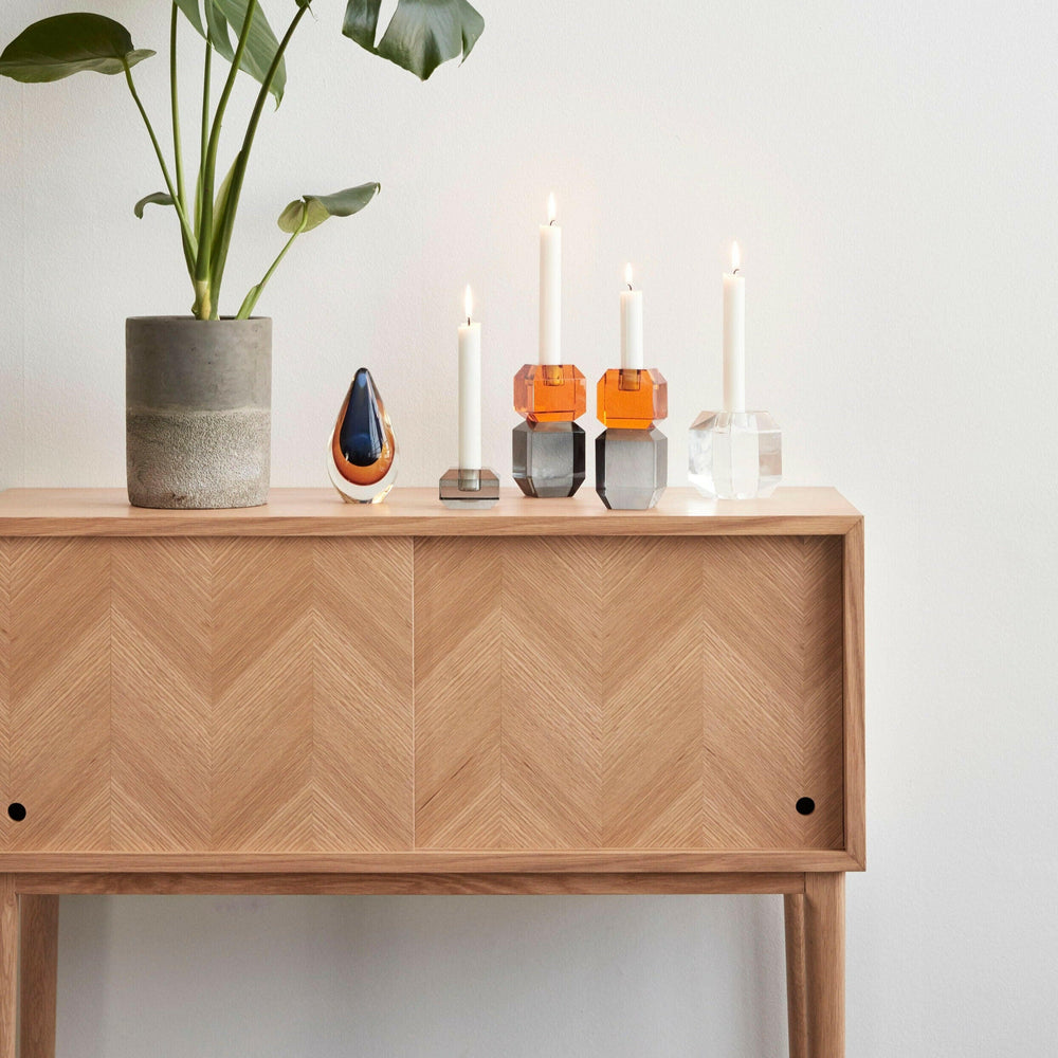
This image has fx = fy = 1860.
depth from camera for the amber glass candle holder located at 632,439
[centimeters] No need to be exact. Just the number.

185

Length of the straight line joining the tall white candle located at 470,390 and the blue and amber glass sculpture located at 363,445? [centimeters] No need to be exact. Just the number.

12

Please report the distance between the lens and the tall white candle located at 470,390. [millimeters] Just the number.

1866

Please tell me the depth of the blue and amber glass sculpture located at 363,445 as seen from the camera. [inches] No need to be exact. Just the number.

73

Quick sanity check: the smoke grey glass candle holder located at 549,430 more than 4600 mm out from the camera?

no

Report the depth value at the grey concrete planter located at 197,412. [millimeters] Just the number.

1818

